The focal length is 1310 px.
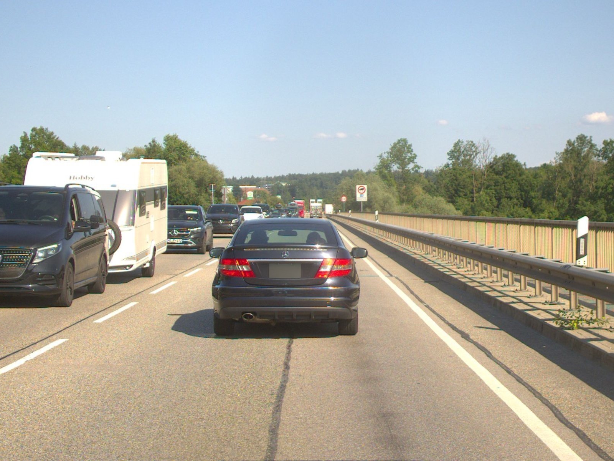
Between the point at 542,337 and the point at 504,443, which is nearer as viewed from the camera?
the point at 504,443

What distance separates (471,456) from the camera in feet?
25.3

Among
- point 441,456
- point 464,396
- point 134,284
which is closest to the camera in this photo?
point 441,456

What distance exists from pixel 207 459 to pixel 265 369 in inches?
163

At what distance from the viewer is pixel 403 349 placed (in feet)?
44.2

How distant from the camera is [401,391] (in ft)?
34.2

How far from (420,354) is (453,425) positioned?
410cm

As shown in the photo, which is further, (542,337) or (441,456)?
(542,337)

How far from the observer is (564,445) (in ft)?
26.6

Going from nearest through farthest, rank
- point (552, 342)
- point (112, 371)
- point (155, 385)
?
point (155, 385) < point (112, 371) < point (552, 342)

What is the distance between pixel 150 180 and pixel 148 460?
19.0 m

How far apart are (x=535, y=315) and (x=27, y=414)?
8835 millimetres

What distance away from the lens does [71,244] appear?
19754mm

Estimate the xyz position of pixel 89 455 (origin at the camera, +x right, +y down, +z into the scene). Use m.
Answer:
(-1.29, 1.32, 7.81)

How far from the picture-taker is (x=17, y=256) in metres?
19.5

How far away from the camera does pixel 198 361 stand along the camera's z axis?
12519 mm

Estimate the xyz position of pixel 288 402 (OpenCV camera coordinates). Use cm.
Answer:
(-14, 127, 984)

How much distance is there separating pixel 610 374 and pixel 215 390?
3.40 metres

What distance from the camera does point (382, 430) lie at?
28.4 feet

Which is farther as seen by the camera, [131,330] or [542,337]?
[131,330]

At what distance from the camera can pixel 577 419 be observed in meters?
8.86

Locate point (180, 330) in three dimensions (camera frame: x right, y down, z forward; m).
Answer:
(-1.48, 1.17, 15.52)

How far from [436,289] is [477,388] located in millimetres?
12254
